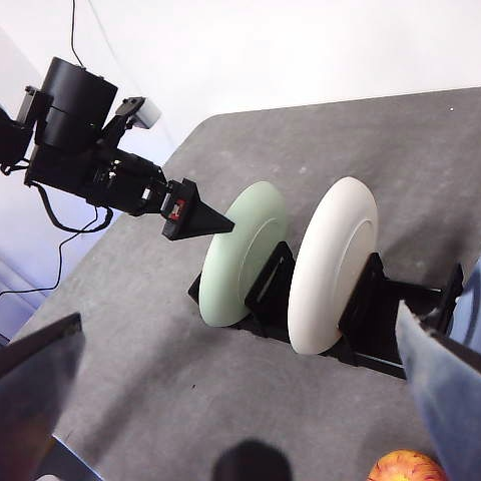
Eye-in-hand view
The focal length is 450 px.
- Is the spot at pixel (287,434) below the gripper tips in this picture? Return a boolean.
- True.
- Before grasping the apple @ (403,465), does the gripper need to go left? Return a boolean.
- False
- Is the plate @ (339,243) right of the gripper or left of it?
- Right.
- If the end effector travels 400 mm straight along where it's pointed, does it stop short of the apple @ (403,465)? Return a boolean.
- False
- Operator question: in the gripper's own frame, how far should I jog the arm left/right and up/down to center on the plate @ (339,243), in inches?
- Right by 3.3 in, down by 2.9 in.
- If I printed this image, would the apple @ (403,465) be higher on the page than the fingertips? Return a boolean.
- False.
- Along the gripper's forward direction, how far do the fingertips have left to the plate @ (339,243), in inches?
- About 10.0 in.
